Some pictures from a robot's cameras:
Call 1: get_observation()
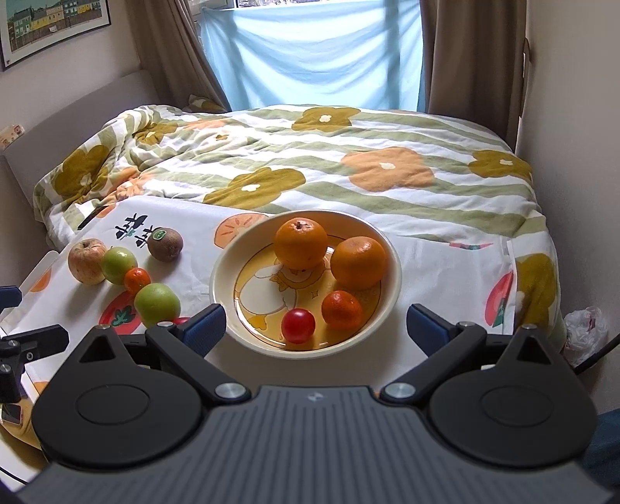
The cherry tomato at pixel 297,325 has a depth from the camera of 9.9 inches.
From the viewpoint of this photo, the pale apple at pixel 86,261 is 12.4 inches away.
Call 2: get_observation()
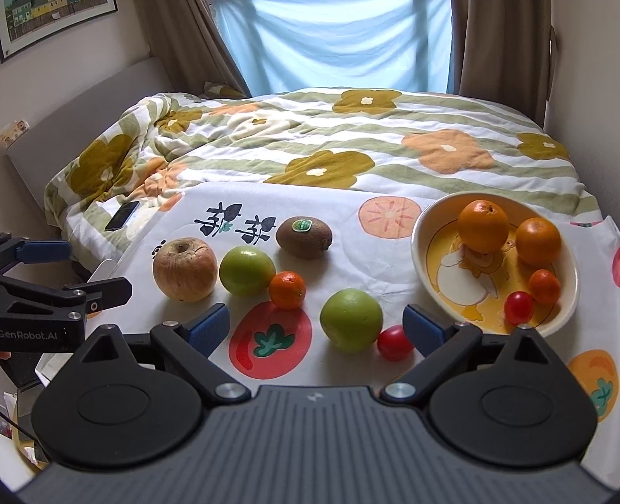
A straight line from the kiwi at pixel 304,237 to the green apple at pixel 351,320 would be 4.4 inches long.
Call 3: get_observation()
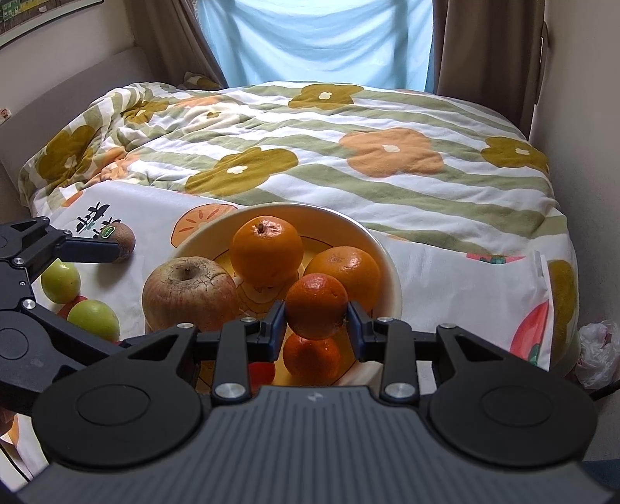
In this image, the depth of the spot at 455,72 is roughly 39.5 inches.
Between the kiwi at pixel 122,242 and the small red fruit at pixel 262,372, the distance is 8.8 inches.
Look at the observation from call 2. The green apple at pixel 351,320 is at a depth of 8.6 inches.
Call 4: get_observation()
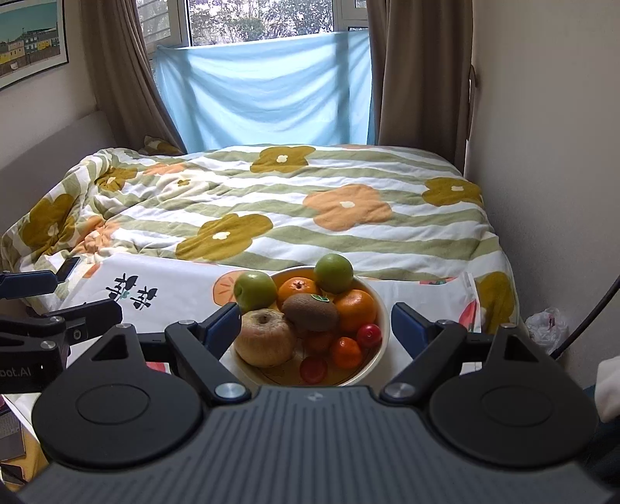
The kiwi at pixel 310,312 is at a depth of 12.2 inches.
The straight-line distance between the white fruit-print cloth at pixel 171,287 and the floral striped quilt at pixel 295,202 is 23.4 inches.
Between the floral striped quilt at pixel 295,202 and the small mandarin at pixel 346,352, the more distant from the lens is the floral striped quilt.
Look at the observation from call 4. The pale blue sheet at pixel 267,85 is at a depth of 57.2 inches.
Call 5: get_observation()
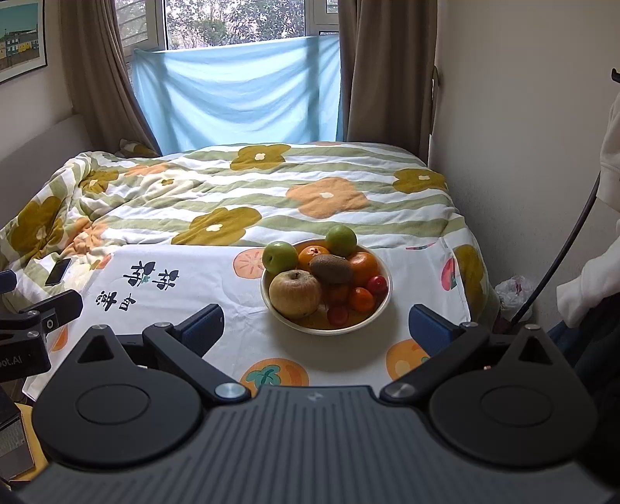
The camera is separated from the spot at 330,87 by 60.1 inches.
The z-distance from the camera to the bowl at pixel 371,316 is 14.8 inches.
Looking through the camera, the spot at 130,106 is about 54.6 inches away.
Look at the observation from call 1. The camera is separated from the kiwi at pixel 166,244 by 13.9 inches.
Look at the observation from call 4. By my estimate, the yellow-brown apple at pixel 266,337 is 11.3 inches from the camera.
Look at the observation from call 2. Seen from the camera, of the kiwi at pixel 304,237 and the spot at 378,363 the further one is the kiwi at pixel 304,237.
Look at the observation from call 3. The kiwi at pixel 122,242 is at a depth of 10.7 inches.
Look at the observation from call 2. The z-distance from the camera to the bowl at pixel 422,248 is 11.2 inches.
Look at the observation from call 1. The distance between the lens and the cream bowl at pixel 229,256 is 12.8 inches.
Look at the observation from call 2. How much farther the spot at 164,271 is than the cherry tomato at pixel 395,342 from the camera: 1.7 inches.
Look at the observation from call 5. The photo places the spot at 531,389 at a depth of 1.8 inches.
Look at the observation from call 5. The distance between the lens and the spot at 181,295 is 17.7 inches.
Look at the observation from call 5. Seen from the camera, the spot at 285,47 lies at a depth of 53.9 inches.
